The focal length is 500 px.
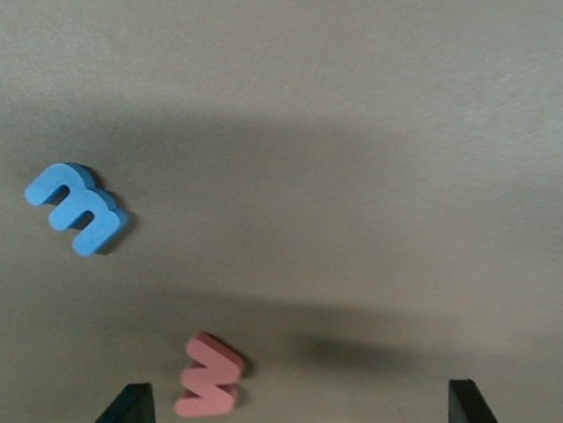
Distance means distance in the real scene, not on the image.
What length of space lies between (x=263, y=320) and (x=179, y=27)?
0.123 metres

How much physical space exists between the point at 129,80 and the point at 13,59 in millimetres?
48

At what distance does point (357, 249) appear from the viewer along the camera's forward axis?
0.666 ft

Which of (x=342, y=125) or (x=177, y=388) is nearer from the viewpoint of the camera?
(x=342, y=125)

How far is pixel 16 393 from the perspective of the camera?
0.235 meters

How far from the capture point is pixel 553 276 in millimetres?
193

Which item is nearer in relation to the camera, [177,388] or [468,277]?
[468,277]

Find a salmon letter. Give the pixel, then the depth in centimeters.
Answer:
(209,377), 21.4 centimeters

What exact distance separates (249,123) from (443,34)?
83 mm

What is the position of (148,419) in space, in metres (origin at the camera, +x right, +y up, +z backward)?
(-0.038, -0.061, -0.151)

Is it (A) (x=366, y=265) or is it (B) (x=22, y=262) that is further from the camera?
(B) (x=22, y=262)

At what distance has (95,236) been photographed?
209mm

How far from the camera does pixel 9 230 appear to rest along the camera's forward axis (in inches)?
8.77

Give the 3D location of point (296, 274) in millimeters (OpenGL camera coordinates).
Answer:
(7, -26, -208)

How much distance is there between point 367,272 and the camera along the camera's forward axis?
20.4 cm

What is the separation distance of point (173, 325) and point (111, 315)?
2.7 cm

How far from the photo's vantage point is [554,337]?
197 millimetres

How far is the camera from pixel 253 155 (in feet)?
0.665
